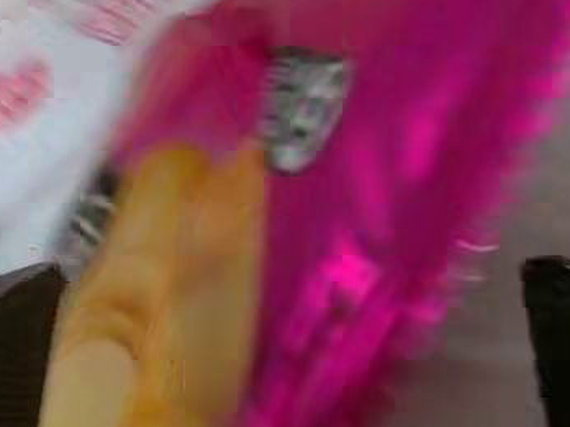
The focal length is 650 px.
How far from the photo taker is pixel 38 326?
3.22 inches

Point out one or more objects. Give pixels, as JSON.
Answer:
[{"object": "magenta chips packet", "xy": [367, 213]}]

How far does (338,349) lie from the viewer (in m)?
0.09

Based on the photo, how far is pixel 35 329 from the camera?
8.1 cm

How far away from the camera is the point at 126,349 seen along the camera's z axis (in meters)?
0.10

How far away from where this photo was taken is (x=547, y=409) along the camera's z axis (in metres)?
0.09

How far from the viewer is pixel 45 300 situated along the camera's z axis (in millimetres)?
82

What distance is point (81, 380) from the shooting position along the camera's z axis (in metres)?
0.10
